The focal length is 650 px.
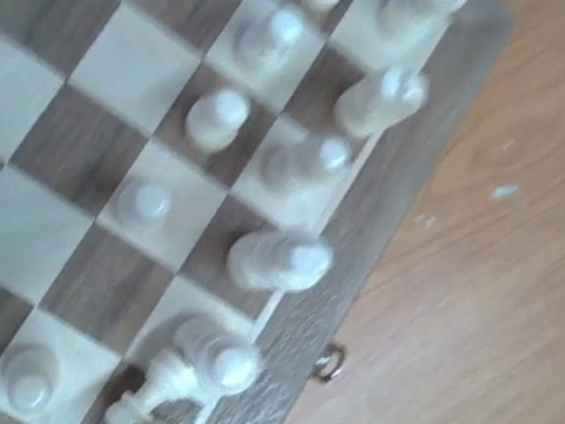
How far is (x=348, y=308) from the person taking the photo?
218 mm

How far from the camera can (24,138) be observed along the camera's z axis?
19.0 cm

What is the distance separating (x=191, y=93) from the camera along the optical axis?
0.21m

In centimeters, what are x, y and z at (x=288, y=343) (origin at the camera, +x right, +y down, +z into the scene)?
(0.2, 4.3, 21.0)

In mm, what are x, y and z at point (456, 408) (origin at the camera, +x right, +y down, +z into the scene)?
(69, 78, 254)

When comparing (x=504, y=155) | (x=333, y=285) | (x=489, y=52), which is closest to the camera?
(x=333, y=285)

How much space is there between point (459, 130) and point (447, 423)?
0.379ft

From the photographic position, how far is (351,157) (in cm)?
22.1

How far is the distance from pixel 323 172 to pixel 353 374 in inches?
3.86

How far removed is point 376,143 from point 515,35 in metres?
0.09

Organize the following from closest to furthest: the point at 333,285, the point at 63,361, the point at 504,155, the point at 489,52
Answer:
the point at 63,361
the point at 333,285
the point at 489,52
the point at 504,155

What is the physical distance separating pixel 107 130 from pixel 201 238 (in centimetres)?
4.4

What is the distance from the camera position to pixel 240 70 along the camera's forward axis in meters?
0.21

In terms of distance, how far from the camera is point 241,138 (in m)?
0.21

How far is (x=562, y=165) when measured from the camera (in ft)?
0.91

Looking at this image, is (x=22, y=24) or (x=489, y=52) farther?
(x=489, y=52)

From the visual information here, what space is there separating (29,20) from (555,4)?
210 millimetres

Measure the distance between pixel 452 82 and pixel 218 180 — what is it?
0.09 m

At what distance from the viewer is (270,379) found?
0.21 meters

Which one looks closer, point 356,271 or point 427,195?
point 356,271

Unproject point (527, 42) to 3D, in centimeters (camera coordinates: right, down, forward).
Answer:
(10.0, -6.9, 27.6)

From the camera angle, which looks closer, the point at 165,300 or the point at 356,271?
the point at 165,300

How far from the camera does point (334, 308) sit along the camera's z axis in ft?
0.71
